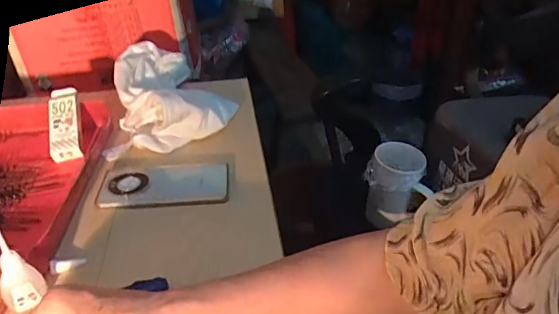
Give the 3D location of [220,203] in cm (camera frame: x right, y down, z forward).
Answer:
(-7.4, 5.9, 56.2)

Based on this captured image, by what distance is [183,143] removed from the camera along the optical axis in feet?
2.142

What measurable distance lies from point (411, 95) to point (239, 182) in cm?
203.0

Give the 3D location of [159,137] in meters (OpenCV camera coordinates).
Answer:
(-0.176, -0.029, 0.657)

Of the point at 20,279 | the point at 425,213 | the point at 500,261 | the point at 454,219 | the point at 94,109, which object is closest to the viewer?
the point at 500,261

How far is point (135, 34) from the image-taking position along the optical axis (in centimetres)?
88.6

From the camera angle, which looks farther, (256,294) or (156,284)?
(156,284)

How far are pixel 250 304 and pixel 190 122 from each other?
0.324 metres

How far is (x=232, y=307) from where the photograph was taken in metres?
0.367

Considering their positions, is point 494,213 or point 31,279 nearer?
point 494,213

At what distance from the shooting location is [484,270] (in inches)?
10.70

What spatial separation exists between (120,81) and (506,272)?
2.050ft

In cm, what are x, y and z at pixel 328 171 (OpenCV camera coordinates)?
(15.1, 4.5, 138.5)

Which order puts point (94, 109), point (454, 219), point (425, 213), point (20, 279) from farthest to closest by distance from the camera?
point (94, 109) > point (20, 279) > point (425, 213) > point (454, 219)

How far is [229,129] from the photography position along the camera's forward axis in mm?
681

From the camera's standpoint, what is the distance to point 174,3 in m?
0.856

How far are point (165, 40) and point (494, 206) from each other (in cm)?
76.9

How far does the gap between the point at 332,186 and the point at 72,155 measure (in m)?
0.908

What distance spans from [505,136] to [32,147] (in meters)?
0.715

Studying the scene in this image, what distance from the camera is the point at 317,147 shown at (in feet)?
5.583

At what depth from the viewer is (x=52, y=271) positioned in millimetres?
461

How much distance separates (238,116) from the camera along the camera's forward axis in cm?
71.1

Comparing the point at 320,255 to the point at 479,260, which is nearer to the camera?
the point at 479,260
